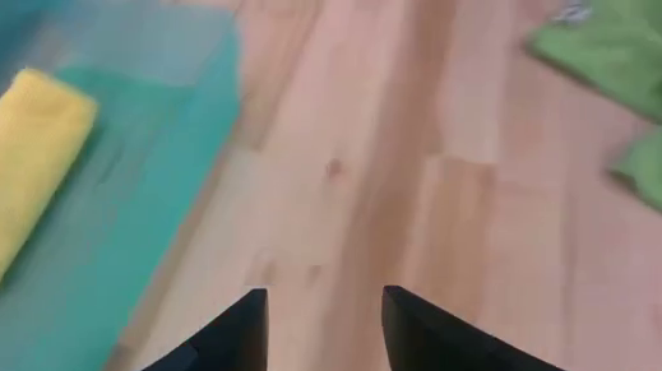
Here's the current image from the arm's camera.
(1) For the longest reach from an image edge to the green cloth at <621, 50>, should the arm enter from the left or right edge?
Solution: left
(2) Ignoring the half of the frame that the part of the green cloth at <621, 50> is in, which half remains to look at, left or right?
Solution: left
